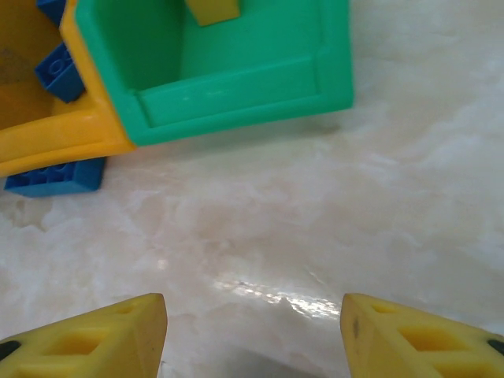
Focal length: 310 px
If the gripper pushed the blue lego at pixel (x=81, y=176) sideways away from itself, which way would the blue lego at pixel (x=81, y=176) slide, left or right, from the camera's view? left
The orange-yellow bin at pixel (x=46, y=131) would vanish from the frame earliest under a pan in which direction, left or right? right
